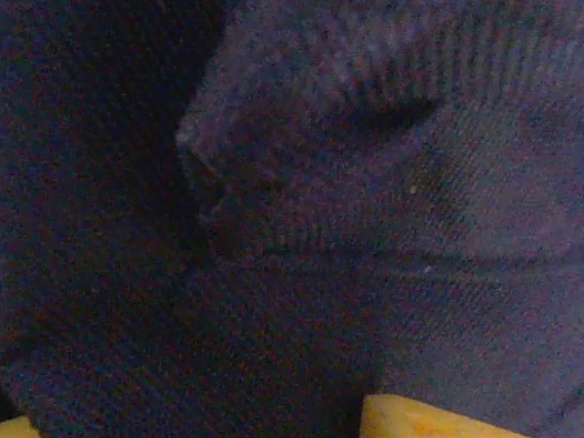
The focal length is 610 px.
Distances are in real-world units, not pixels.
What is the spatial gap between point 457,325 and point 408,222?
0.077 ft

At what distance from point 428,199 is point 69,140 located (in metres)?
0.05

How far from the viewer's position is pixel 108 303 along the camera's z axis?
0.227 ft

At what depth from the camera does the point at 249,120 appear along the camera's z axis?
0.217 ft

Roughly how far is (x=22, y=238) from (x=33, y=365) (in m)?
0.01

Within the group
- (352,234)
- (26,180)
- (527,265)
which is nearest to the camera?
(26,180)

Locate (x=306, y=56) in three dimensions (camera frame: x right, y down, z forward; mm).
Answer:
(1, -18, 65)

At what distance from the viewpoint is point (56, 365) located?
0.215 ft

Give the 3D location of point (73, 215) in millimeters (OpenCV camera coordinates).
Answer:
(-24, 0, 66)

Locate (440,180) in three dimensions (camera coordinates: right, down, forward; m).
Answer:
(0.021, -0.006, 0.087)

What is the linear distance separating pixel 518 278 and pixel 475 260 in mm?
12

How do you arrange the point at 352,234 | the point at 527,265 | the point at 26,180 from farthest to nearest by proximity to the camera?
the point at 527,265, the point at 352,234, the point at 26,180

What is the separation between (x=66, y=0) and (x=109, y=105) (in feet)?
0.04

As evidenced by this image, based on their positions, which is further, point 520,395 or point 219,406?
point 520,395

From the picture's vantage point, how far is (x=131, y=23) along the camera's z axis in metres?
0.06

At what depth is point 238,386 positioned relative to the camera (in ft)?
0.26

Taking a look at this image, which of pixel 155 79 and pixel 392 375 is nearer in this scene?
pixel 155 79

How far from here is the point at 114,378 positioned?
0.07 metres

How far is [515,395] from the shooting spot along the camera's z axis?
0.12m

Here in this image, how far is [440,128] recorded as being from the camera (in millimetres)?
81

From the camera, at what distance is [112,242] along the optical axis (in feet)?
0.23

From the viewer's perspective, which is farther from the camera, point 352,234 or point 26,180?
point 352,234

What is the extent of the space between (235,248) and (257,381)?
19mm
